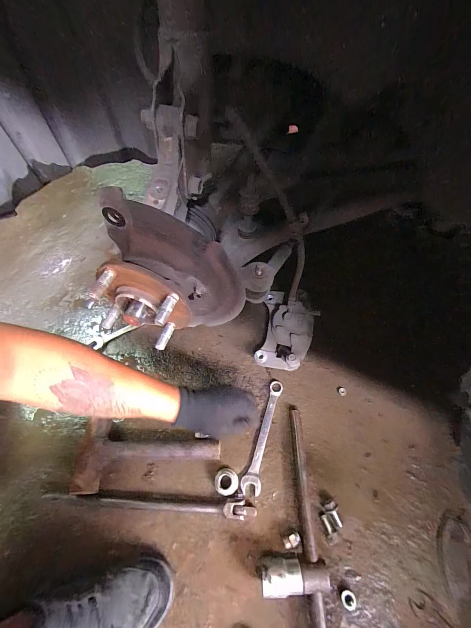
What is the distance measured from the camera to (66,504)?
1.547 feet

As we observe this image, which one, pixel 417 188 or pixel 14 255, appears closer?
pixel 417 188

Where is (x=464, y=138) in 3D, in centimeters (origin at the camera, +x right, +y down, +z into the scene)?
(30.1, -23.1, 35.4)

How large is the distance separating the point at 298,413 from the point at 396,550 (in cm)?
23.6

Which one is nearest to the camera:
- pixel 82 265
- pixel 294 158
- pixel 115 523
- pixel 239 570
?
pixel 294 158

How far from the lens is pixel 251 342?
60.6 cm

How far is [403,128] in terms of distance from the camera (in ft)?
1.131

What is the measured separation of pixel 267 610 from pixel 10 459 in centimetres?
51.9

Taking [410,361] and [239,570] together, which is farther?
[410,361]

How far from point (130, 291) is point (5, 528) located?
0.517m

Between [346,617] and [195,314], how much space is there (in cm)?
47.7

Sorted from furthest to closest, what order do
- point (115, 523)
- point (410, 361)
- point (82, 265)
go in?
point (82, 265) > point (410, 361) > point (115, 523)

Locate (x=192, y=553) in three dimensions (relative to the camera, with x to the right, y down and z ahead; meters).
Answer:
(-0.068, 0.382, 0.428)

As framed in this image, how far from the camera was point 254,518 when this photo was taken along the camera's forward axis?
0.445 meters

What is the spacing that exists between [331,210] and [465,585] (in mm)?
593

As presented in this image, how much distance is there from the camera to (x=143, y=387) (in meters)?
0.376

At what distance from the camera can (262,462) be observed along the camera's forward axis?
493mm

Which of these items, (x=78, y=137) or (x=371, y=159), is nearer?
(x=371, y=159)

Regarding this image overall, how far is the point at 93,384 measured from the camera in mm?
332

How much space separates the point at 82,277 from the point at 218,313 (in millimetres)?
583

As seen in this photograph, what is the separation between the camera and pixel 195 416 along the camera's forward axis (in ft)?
1.348

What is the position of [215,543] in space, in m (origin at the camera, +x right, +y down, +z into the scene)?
(-0.031, 0.371, 0.433)

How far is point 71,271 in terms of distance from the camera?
78.4 cm
